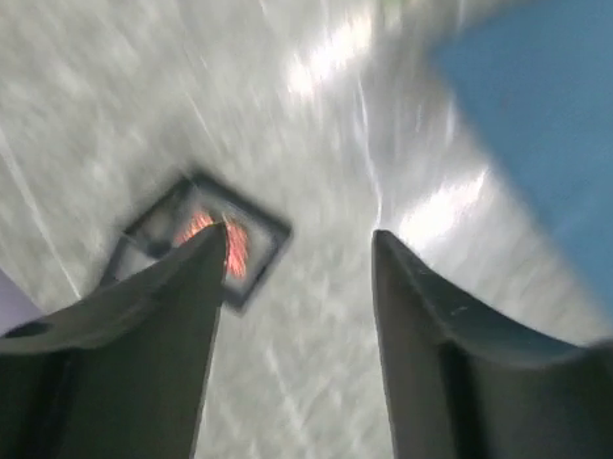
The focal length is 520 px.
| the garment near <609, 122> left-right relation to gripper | right |
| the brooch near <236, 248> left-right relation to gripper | left |
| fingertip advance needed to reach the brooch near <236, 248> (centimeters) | 9 |
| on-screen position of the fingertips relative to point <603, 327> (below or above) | above |
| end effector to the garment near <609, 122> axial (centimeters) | 10 |
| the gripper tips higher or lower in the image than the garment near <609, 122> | lower |
